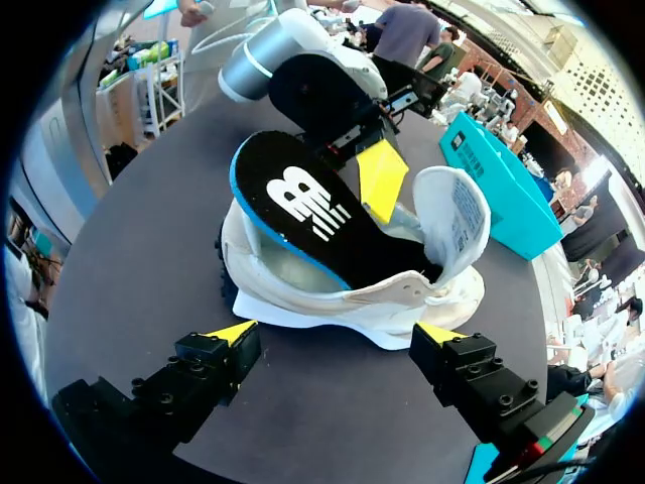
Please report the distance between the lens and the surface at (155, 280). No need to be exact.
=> Roughly 163 millimeters
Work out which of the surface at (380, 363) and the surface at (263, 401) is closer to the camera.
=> The surface at (263, 401)
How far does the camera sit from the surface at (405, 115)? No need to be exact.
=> Roughly 615 millimeters
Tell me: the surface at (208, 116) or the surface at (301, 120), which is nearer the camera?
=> The surface at (301, 120)
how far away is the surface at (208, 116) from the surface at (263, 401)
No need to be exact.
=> Roughly 492 millimeters
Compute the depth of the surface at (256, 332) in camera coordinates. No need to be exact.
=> Roughly 100 millimeters
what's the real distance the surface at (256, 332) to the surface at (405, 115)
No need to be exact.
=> Roughly 780 millimeters
